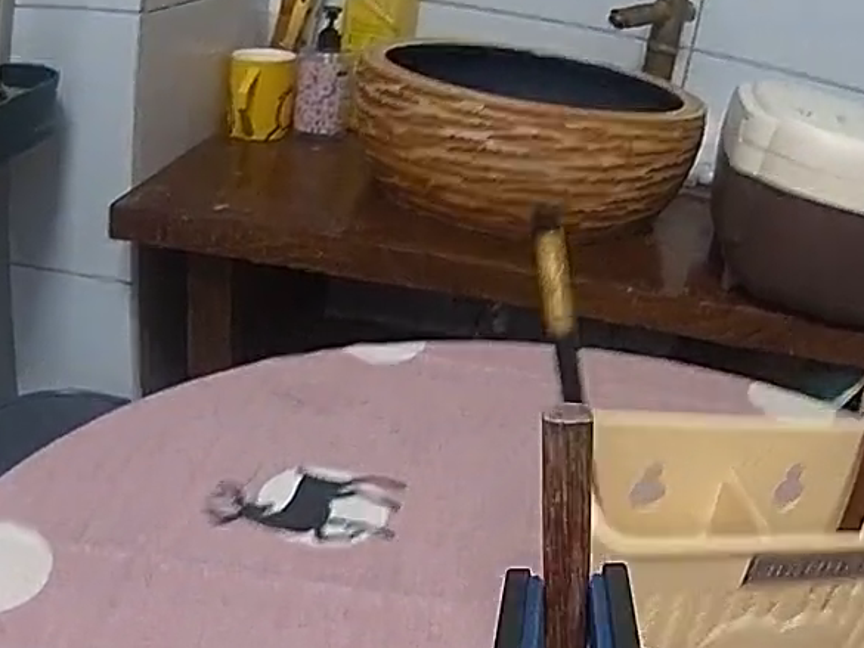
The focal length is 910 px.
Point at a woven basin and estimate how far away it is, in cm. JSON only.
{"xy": [477, 135], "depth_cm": 81.4}
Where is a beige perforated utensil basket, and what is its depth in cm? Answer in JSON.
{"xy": [805, 588], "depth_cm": 28.0}
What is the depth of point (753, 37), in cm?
117.6
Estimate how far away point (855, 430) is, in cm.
34.2
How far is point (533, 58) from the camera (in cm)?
111.7
